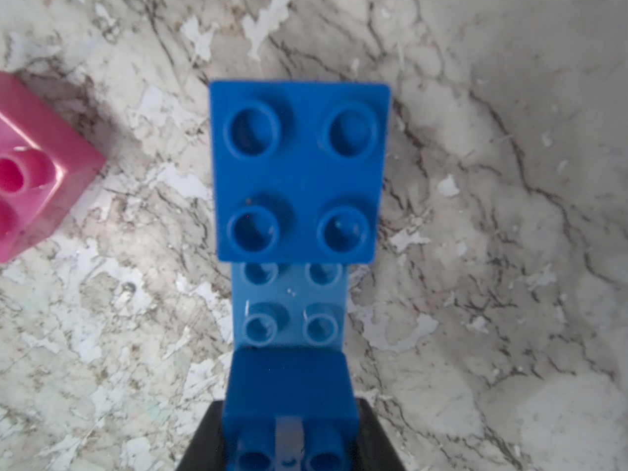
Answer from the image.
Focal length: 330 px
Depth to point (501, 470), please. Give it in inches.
About 6.0 in
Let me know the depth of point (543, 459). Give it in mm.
About 153 mm
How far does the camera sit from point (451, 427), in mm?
About 140 mm
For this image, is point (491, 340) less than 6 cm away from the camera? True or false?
False
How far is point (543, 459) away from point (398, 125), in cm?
About 14.8 cm
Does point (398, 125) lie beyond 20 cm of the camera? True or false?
False
